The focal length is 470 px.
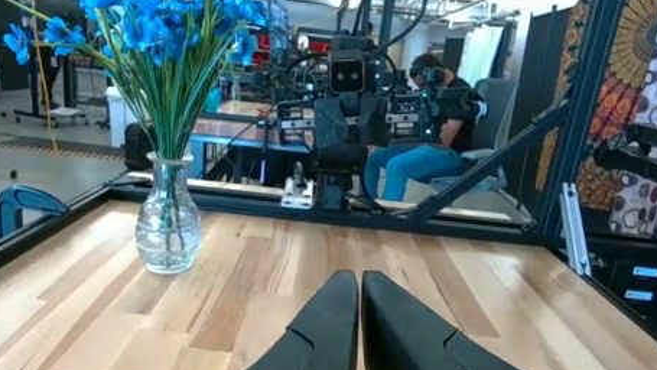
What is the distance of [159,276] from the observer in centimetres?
52.6

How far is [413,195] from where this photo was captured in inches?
110.82

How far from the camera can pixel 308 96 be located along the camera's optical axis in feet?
2.016

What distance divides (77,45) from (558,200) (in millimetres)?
702

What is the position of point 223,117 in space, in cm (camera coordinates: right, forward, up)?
(-42.3, 188.7, 26.7)

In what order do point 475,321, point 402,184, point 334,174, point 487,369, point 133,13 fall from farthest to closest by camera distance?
1. point 402,184
2. point 334,174
3. point 475,321
4. point 133,13
5. point 487,369

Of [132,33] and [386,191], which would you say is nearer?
[132,33]

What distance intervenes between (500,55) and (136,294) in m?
4.015

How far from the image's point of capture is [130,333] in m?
0.414

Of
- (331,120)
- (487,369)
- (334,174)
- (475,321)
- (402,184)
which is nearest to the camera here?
(487,369)

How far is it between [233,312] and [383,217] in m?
0.363

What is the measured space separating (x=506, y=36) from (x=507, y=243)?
11.843 feet

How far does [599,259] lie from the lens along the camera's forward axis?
789 millimetres

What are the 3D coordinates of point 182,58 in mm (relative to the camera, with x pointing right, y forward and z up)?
(-147, 474, 126)

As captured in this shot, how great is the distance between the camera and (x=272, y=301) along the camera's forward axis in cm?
50.0

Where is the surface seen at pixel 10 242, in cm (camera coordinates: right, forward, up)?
(-36.9, 52.9, -6.6)

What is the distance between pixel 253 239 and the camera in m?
0.665

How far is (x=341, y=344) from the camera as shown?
0.224ft

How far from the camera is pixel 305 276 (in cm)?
56.9

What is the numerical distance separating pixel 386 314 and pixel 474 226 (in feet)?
2.458

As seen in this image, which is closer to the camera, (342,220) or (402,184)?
(342,220)

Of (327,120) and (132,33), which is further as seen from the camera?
(327,120)

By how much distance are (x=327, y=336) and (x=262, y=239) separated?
0.608 metres
